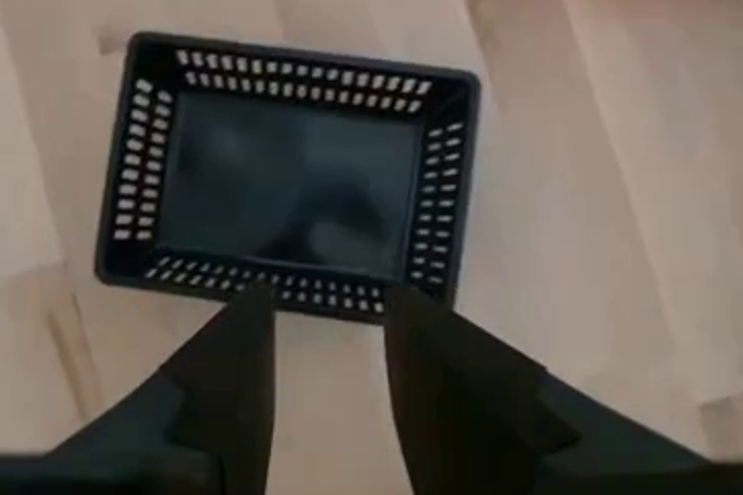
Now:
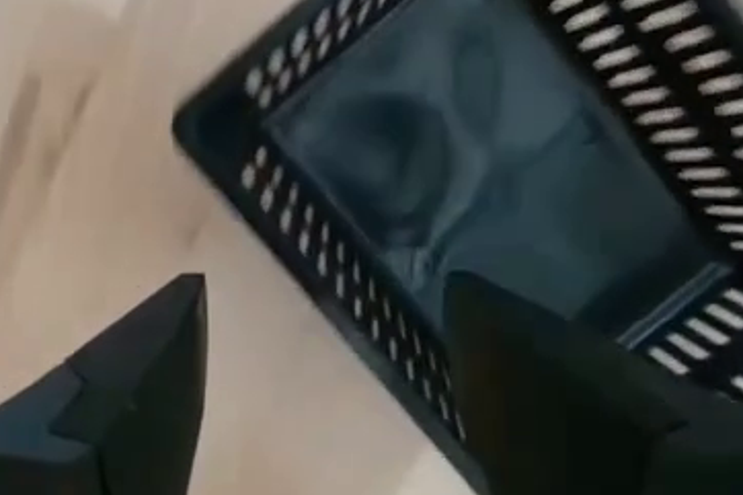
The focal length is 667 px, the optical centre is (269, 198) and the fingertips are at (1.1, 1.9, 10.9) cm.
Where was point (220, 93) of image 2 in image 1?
[108, 247]
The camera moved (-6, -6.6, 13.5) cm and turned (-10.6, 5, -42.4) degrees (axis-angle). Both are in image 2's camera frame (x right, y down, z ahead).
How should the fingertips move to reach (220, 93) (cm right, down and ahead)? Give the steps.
Same point in image 1: (108, 247)
Lens distortion: small
Corrected for the turn = (108, 247) rotated by (10.6, -5, 42.4) degrees = (101, -15)
Shift in x = 101 − 220 = -119 px
Pixels from centre = 101 − 269 = -168 px
Depth = (focal length × move right − pixels from centre × move ahead) ÷ shift = (667 × (-6) − (-168) × 13.5) ÷ (-119) = (-4002 − (-2268)) ÷ (-119) = -1734 ÷ (-119) = 14.6 cm
Right of the camera = (x − centre x) × depth ÷ focal length = (220 − 269) × 14.6 ÷ 667 = -1.1 cm
Down from the camera = (y − centre y) × depth ÷ focal length = (93 − 198) × 14.6 ÷ 667 = -2.3 cm
From the fingertips = (right, down, depth) − fingertips = (-1.1, -2.3, 14.6) − (1.1, 1.9, 10.9) = (-2.2, -4.2, 3.7) cm
Between the fingers? no
